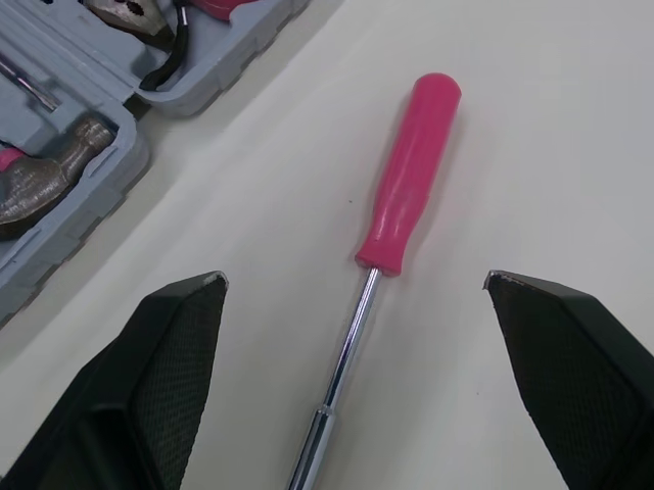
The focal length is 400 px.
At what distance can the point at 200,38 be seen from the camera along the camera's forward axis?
0.180 meters

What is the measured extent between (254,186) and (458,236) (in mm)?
87

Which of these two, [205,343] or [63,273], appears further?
[63,273]

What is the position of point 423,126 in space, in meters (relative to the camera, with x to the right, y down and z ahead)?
(0.038, -0.048, 0.159)

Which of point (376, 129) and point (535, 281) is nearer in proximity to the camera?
point (535, 281)

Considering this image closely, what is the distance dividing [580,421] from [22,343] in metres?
0.184

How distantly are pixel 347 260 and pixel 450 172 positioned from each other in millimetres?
58

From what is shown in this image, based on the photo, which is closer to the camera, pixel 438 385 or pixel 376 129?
pixel 438 385

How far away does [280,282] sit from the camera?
0.525 feet

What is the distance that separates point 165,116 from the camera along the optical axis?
0.176 meters

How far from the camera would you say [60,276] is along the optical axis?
0.526 feet

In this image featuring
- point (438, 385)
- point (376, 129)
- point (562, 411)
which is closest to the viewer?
point (562, 411)

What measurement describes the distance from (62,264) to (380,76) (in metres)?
0.158

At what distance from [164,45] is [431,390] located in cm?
18.3

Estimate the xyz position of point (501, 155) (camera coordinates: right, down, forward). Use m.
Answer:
(0.074, -0.039, 0.169)

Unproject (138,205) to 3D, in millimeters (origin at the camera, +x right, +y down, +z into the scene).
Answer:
(-79, -18, 167)

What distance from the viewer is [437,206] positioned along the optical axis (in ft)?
0.542

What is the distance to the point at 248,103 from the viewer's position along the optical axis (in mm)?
177

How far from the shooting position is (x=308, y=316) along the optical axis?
0.157 m

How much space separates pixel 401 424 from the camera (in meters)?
0.146

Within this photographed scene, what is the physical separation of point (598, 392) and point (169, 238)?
0.494ft

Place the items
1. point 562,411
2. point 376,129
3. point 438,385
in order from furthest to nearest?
point 376,129 → point 438,385 → point 562,411

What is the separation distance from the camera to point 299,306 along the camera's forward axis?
0.158 metres
